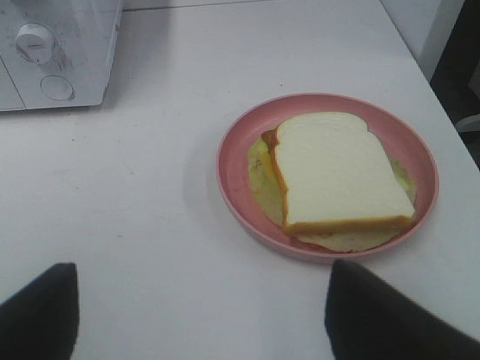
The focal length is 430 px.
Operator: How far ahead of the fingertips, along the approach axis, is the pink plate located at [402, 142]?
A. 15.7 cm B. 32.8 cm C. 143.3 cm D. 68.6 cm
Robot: B
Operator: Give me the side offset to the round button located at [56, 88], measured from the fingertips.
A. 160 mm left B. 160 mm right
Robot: A
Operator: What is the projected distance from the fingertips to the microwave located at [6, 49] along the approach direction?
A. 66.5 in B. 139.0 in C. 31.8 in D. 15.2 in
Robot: D
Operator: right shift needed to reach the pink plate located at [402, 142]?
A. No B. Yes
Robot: B
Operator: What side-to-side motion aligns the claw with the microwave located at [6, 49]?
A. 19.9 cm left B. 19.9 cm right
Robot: A
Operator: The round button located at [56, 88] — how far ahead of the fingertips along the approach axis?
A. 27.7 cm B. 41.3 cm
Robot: B
